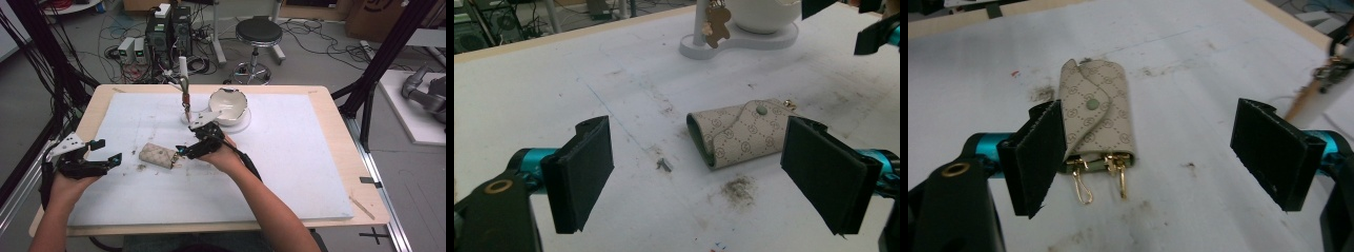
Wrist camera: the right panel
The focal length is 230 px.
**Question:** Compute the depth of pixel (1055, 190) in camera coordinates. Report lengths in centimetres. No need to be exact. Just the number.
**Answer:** 17

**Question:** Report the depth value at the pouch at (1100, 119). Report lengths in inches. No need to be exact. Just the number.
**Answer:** 7

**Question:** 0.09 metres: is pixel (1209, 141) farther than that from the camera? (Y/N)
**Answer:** Y

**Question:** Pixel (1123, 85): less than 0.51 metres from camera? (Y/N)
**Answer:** Y

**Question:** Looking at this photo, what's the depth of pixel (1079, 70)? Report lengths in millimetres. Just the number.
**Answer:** 213

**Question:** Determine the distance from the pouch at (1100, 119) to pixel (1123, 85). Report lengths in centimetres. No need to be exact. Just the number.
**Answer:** 6

